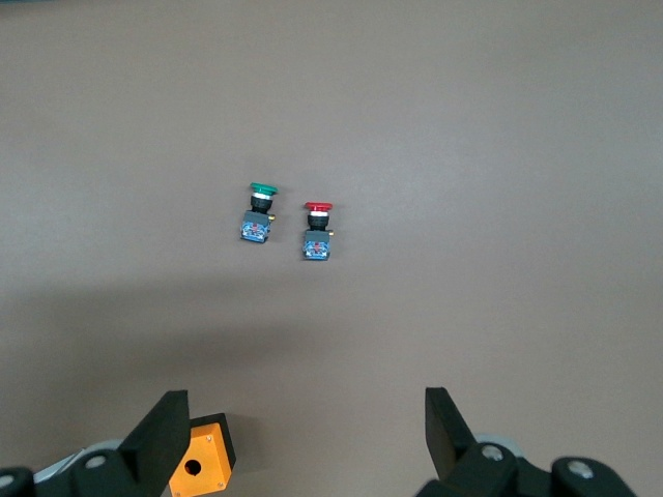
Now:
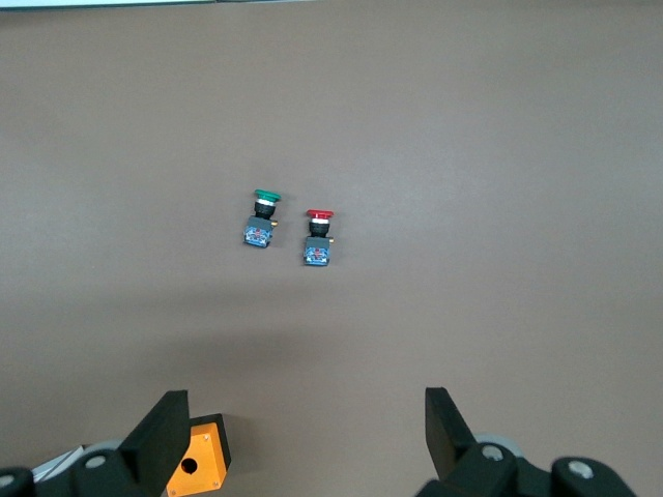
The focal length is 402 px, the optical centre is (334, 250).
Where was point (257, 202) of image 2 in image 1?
[253, 196]
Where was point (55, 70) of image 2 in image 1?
[38, 64]
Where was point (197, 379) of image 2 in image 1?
[197, 378]
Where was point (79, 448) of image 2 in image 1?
[82, 450]
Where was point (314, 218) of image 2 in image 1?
[312, 211]
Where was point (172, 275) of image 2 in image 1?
[169, 274]
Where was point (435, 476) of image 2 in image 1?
on the gripper
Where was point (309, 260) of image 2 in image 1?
[308, 254]
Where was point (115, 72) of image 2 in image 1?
[101, 65]
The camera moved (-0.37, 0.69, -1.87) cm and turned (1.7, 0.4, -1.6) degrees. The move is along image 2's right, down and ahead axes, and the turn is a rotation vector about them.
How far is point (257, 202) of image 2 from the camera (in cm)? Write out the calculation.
In image 1: (253, 196)
Lens distortion: small
Corrected for the turn = (253, 196) rotated by (-1.7, -0.4, 1.6) degrees = (252, 206)
Shift in x = 252 - 257 = -5 px, too small to triangulate
Depth by eye ≈ 56.1 cm
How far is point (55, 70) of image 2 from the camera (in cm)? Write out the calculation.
In image 1: (38, 64)
Lens distortion: small
Corrected for the turn = (38, 64) rotated by (-1.7, -0.4, 1.6) degrees = (43, 69)
Shift in x = 43 - 55 = -12 px
Pixels from centre = 43 - 334 = -291 px
Depth = (focal length * move right - pixels from centre * move ahead) / shift = (402 * (-0.37) - (-291) * (-1.87)) / (-12) = (-148.74 - 544.17) / (-12) = -692.91 / (-12) = 57.7 cm
